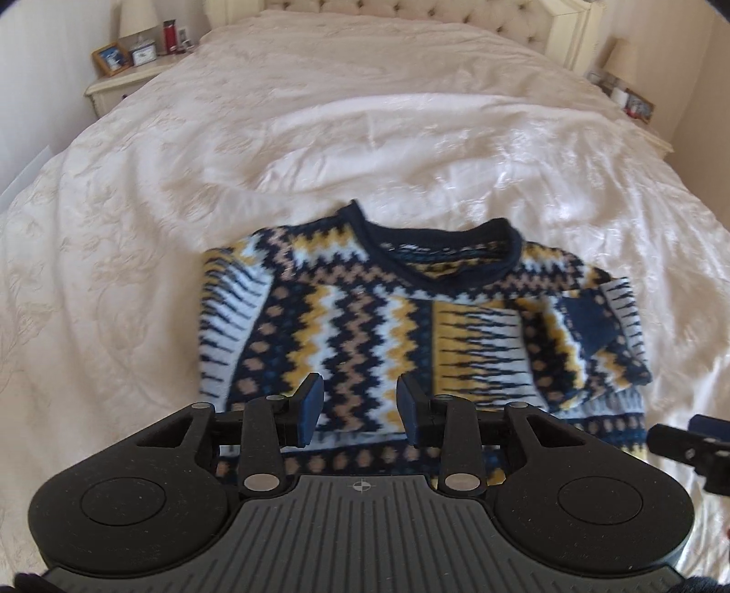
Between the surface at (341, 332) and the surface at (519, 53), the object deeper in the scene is the surface at (519, 53).
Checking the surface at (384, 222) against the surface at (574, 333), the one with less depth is the surface at (574, 333).
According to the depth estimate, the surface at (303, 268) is 12.3 in from the camera.
